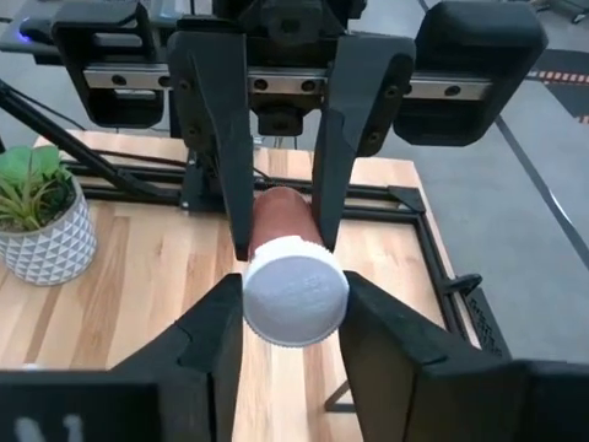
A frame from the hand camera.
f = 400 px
How far are the fingers' ends from the cap at (295, 292)?
around 1.6 cm
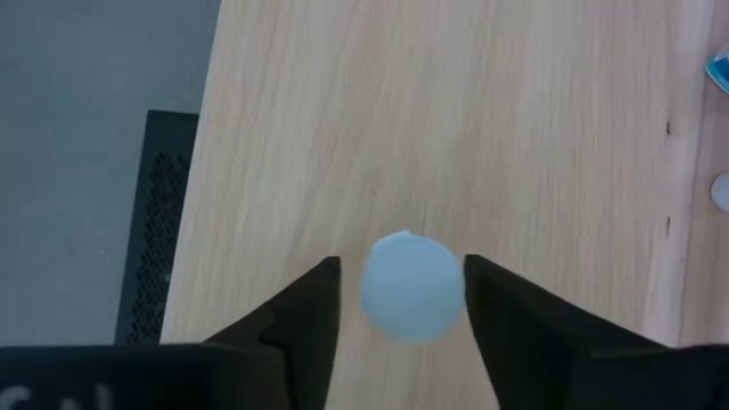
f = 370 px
How far are the fingers' ends from the pale bottle?
around 2.0 cm
